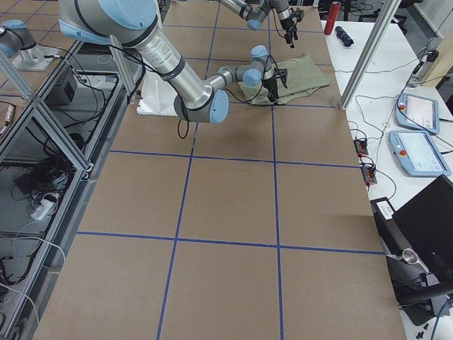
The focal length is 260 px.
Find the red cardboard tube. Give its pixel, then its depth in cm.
(334, 11), 195.8 cm
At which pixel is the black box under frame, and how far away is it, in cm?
(64, 94), 244.3 cm
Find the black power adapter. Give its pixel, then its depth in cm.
(383, 209), 114.2 cm
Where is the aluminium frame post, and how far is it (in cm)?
(388, 12), 102.1 cm
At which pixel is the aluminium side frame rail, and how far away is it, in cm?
(35, 309), 162.3 cm
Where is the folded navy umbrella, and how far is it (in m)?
(343, 35), 2.030 m
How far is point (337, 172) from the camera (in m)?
1.21
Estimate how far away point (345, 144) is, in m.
1.30
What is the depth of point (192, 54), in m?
1.76
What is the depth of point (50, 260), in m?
1.79
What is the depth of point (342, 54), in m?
1.94
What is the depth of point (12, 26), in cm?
152.8
